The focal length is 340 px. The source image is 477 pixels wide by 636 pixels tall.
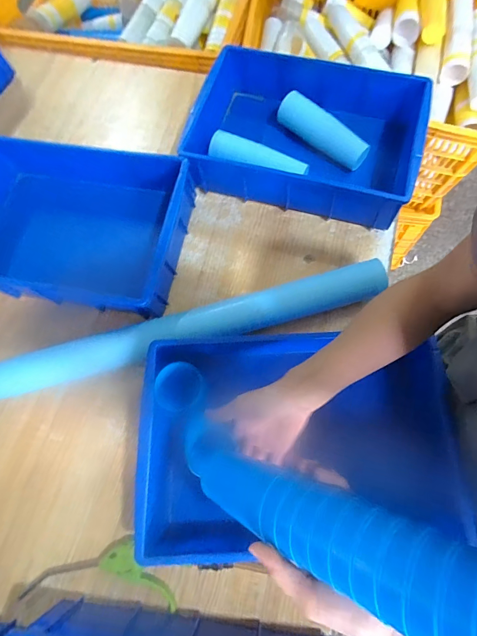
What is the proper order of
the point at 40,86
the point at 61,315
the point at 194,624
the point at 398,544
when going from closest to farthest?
1. the point at 398,544
2. the point at 194,624
3. the point at 61,315
4. the point at 40,86

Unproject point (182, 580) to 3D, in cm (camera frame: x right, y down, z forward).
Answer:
(-7.5, 36.5, 50.6)

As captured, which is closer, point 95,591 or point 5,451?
point 95,591

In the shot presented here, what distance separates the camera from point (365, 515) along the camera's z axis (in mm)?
250

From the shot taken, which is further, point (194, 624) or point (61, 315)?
point (61, 315)

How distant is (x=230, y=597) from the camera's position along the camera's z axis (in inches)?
19.59

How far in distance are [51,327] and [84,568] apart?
37.5 cm

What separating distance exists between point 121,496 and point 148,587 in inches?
4.87

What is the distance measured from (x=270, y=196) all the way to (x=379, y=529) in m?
0.547

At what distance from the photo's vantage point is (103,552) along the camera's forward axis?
1.733 ft

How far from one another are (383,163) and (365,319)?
0.379 m

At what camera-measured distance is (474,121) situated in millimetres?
775

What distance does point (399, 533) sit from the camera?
229mm

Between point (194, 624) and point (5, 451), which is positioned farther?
point (5, 451)

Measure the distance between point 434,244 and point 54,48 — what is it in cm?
139.4

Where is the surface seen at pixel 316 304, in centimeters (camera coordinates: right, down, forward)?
(13.3, -2.3, 56.1)

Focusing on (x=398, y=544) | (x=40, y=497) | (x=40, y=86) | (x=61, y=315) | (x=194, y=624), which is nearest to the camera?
(x=398, y=544)

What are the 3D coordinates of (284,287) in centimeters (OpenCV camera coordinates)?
(7.9, -5.2, 56.3)

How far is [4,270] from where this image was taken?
2.081 feet

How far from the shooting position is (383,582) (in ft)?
0.722

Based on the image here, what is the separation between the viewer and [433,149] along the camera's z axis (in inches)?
31.32

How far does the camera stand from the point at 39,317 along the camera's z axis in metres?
0.642

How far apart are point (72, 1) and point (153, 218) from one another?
824mm
